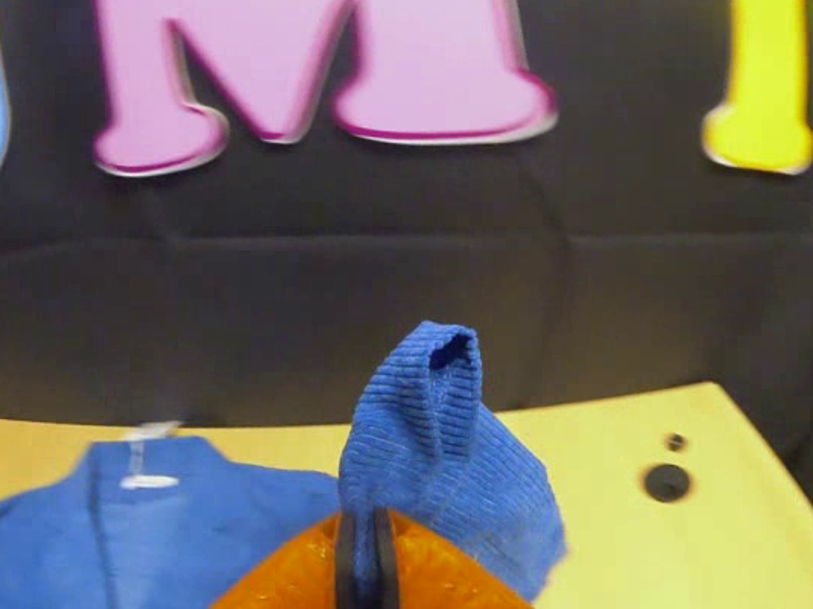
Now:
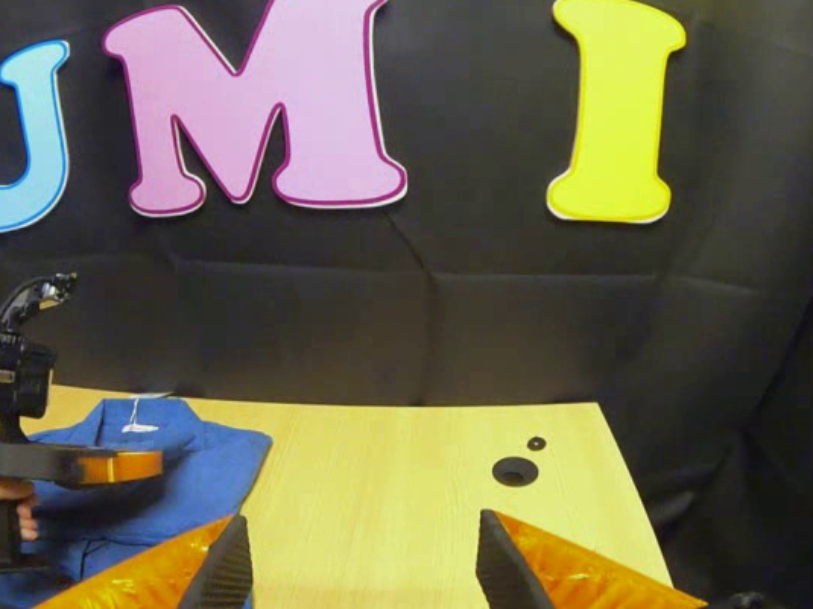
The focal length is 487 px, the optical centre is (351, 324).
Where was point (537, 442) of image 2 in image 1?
[676, 442]
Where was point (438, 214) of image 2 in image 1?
[577, 157]
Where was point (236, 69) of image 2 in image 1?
out of view
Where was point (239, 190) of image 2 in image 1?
[282, 123]
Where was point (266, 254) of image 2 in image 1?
[323, 219]
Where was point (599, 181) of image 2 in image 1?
[753, 122]
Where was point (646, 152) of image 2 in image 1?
[792, 94]
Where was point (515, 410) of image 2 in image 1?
[635, 403]
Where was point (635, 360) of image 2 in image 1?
[756, 334]
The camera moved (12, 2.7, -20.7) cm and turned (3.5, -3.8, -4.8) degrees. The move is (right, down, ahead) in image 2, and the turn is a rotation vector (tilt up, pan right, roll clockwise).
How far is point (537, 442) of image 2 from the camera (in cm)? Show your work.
In image 1: (676, 442)
Lens distortion: too large to triangulate
Estimated depth ≈ 59.8 cm
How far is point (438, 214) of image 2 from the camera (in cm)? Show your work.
In image 1: (577, 157)
Lens distortion: too large to triangulate
Estimated depth ≈ 54.7 cm
